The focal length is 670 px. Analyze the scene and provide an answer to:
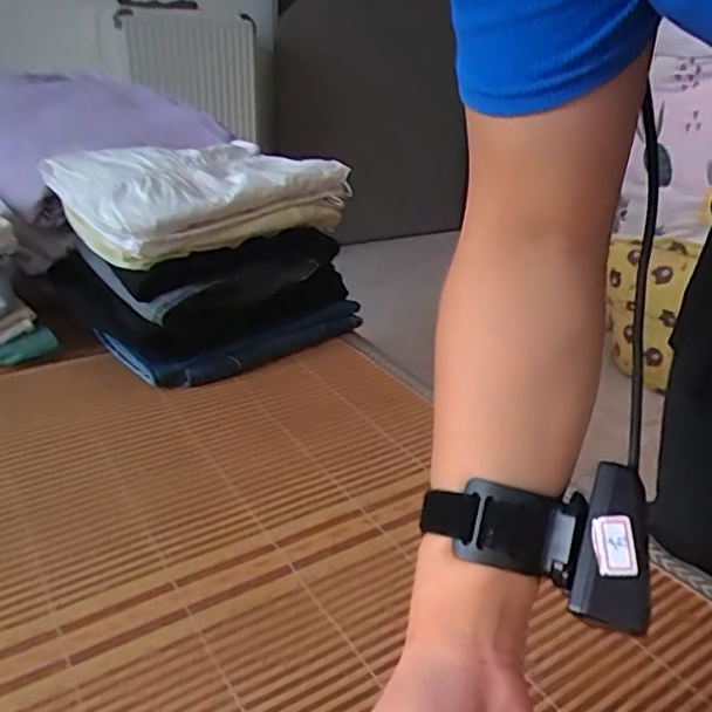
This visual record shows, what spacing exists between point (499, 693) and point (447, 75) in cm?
245.1

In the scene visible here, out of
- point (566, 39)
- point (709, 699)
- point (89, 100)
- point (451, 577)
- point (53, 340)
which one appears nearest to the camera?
point (566, 39)

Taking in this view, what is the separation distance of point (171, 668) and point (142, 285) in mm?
396

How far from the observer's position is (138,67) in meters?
1.570

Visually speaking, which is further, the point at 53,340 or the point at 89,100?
the point at 89,100

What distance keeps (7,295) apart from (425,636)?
0.640 meters

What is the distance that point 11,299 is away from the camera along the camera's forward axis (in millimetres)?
742

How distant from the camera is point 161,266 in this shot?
693 mm

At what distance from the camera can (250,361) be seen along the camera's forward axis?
0.763 meters

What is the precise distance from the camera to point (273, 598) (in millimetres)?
465

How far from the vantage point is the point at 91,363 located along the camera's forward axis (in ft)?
2.660

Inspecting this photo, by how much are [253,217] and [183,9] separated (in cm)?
126.1

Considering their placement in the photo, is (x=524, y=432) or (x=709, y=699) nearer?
(x=524, y=432)

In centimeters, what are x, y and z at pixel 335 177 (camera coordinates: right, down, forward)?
(-2.4, -20.6, 77.6)

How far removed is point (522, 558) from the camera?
0.945ft

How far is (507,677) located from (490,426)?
105 mm

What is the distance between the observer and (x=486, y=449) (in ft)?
1.017

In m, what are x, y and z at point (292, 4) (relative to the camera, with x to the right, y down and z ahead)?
(-0.190, -1.049, 2.008)

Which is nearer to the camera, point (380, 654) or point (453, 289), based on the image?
point (453, 289)

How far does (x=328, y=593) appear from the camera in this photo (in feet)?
1.555

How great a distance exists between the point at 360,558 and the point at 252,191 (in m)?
0.405

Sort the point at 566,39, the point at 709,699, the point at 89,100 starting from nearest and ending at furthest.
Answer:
the point at 566,39 < the point at 709,699 < the point at 89,100

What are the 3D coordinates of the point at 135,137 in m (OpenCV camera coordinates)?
(-0.293, -0.290, 0.893)
